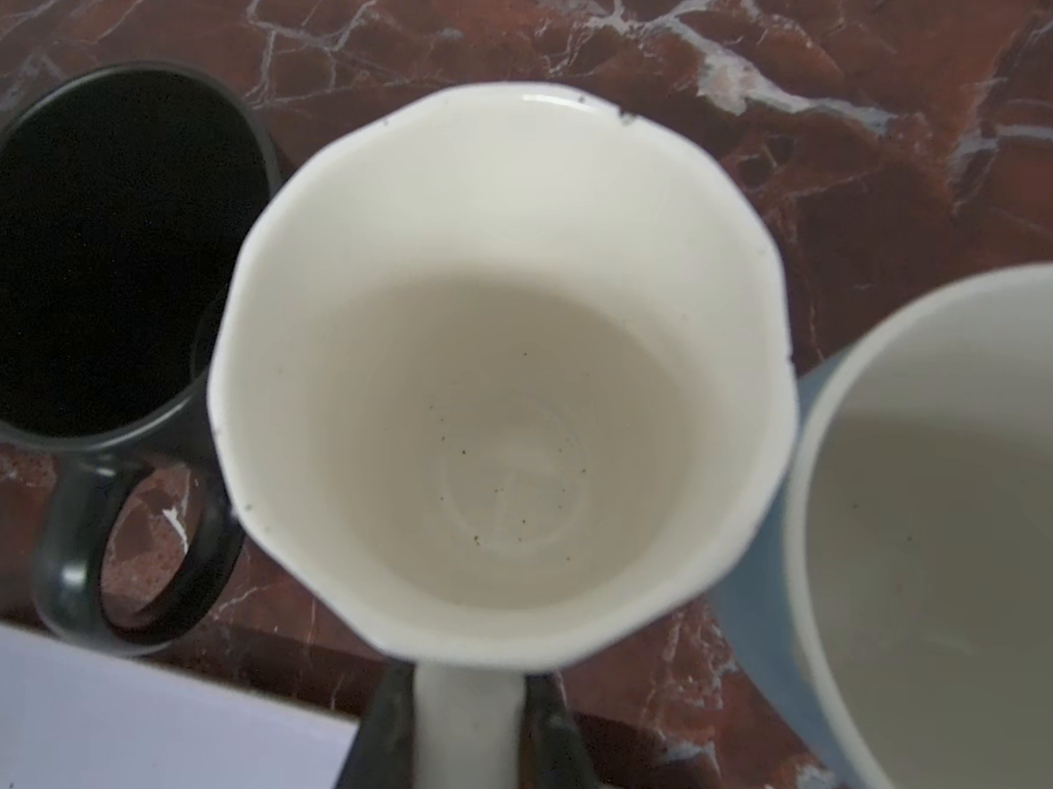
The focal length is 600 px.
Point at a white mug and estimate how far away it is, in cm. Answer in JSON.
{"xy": [506, 203], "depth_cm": 11.4}
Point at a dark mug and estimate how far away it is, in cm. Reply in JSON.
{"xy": [114, 195], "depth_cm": 15.8}
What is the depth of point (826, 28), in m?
0.217
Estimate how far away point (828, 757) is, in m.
0.085
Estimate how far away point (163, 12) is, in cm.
26.9
